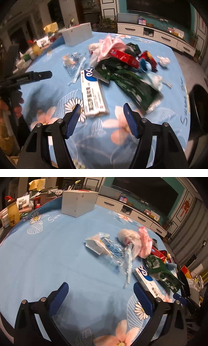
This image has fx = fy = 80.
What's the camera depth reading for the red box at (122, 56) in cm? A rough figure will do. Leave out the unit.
20
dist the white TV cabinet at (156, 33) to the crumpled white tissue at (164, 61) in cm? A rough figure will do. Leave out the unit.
163
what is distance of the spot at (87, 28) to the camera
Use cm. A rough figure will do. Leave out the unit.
43
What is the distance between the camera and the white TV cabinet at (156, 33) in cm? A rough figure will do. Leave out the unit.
114
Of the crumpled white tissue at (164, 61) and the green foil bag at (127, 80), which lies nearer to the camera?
green foil bag
